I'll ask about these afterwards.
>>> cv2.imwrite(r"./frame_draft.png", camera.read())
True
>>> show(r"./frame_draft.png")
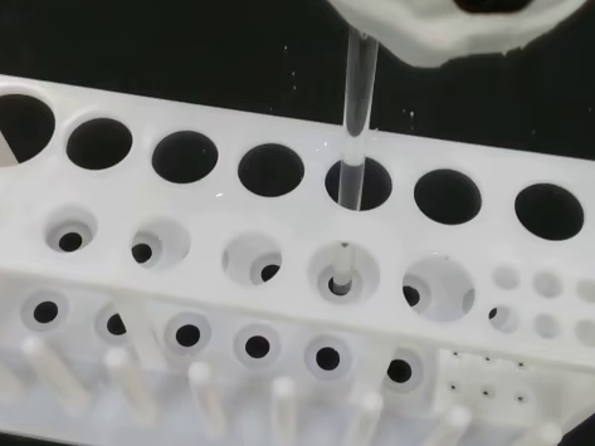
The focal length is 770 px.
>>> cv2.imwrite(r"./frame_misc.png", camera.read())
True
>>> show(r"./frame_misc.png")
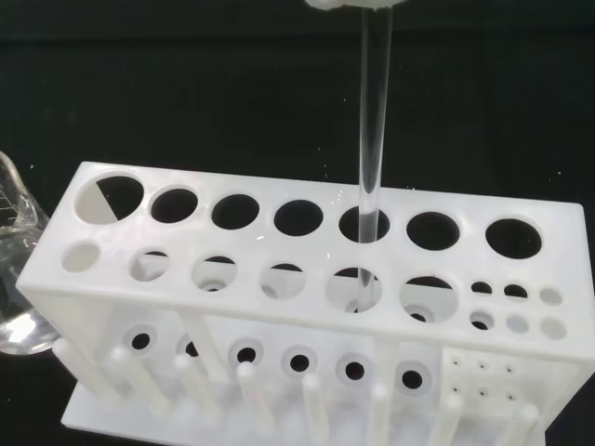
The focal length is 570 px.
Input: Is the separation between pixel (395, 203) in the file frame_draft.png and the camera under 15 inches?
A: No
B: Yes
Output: B: Yes
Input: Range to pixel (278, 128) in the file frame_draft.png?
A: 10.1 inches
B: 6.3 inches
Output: A: 10.1 inches
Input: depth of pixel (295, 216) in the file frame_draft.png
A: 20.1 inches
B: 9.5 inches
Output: B: 9.5 inches
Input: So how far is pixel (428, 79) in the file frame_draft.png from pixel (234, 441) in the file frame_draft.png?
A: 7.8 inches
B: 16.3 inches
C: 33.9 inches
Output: A: 7.8 inches
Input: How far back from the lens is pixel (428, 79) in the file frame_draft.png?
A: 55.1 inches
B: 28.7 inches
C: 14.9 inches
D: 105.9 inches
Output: C: 14.9 inches
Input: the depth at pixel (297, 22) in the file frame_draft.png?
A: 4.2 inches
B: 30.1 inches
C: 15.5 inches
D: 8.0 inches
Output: C: 15.5 inches
